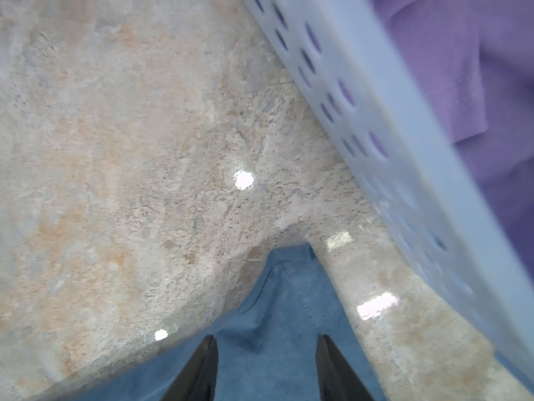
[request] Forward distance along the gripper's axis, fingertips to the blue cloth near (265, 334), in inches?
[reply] 1.0
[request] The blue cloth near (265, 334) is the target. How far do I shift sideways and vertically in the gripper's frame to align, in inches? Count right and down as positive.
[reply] [-0.2, 1.0]
